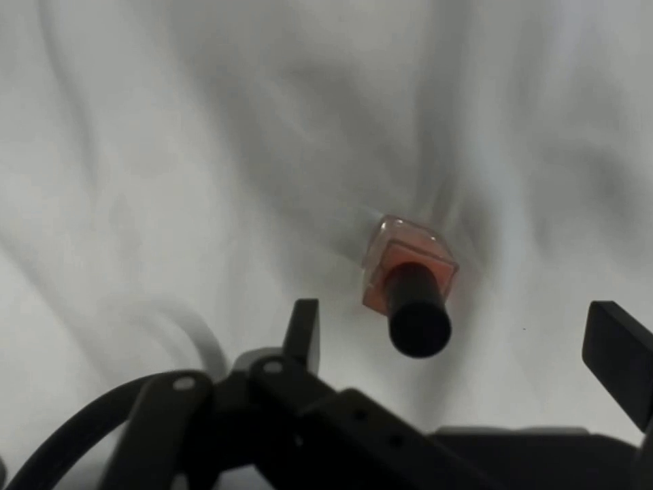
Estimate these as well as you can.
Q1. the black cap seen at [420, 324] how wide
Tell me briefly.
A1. roughly 16 mm

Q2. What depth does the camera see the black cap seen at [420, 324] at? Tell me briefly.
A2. About 137 mm from the camera.

